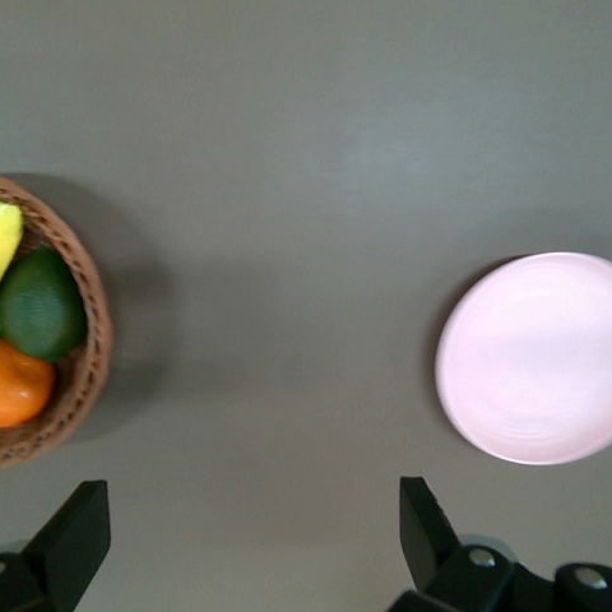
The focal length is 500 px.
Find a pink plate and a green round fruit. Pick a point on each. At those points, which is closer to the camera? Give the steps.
Pink plate: at (552, 347), depth ≈ 45.2 cm
Green round fruit: at (42, 315), depth ≈ 37.7 cm
Depths: 37.7 < 45.2
Closer: green round fruit
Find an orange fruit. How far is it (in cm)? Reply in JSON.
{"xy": [5, 385], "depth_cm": 38.8}
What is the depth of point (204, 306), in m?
0.450
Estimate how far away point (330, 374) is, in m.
0.462
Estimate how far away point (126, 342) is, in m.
0.456
